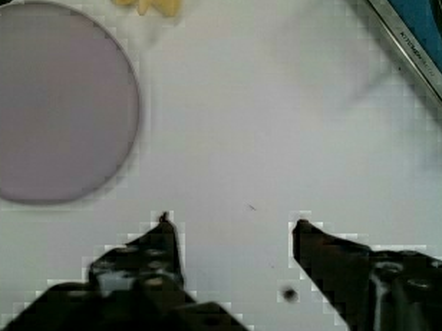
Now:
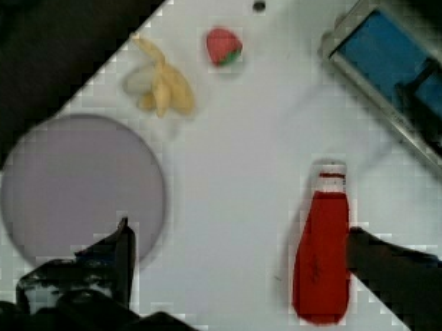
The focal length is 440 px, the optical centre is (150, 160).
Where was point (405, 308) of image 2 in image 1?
on the gripper
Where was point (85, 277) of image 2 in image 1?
on the gripper
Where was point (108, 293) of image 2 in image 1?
on the gripper
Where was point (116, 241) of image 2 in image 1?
on the gripper
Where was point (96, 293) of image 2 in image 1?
on the gripper
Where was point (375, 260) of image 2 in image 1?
on the gripper
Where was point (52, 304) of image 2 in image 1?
on the gripper
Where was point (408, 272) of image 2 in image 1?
on the gripper
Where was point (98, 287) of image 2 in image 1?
on the gripper
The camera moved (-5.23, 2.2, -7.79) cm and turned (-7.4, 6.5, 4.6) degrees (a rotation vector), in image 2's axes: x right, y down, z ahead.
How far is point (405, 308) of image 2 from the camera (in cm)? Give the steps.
Match in image 1: it moves with the camera, so can't triangulate
Depth by eye: about 13.1 cm
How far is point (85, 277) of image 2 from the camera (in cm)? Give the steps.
Match in image 1: it moves with the camera, so can't triangulate
Depth by eye: about 11.5 cm
